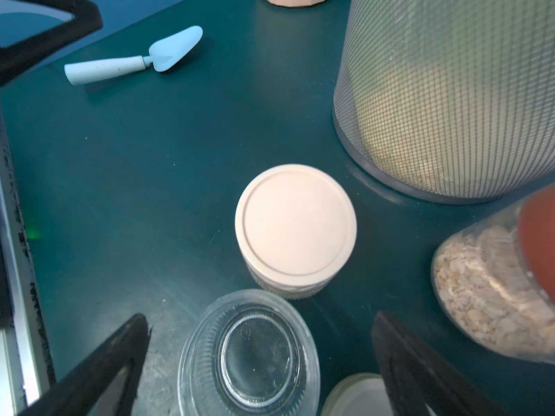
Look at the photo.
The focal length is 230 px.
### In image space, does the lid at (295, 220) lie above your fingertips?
Yes.

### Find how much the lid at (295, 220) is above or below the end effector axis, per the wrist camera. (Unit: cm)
Move 0.3 cm up.

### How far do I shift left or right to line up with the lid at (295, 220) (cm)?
Estimate: 2.6 cm to the right.

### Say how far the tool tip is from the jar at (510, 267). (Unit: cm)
16.1 cm in a straight line.

